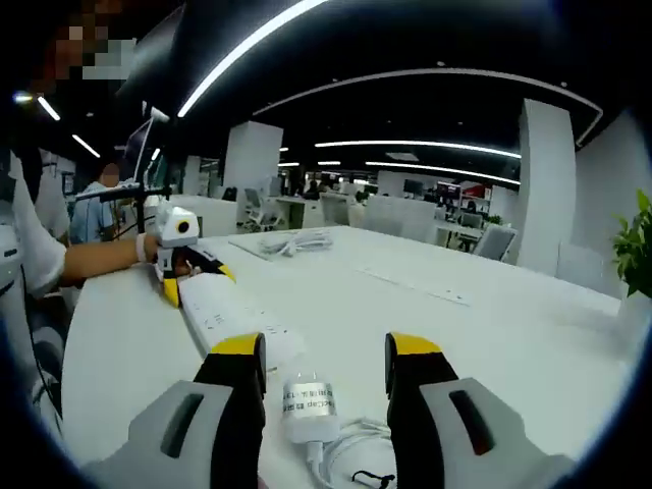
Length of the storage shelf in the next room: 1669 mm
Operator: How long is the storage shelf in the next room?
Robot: 1669 mm
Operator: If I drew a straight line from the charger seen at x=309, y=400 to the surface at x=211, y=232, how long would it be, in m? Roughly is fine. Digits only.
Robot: 2.3
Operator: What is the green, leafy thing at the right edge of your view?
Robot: A potted plant
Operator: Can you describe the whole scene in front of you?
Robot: A white table fills the foreground, with a white charger and cable near my open jaws, a coiled white cable further back and a green plant on the right. On the left, a person's arm reaches to another yellow-tipped gripper at a long white object. Behind the table is an office with a dark ceiling, bright strip lights, white pillars, desks and chairs.
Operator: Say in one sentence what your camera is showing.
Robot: My yellow-tipped gripper jaws are open over a white table in an office, with a white charger and its cable between them and another gripper holding a long white object nearby.
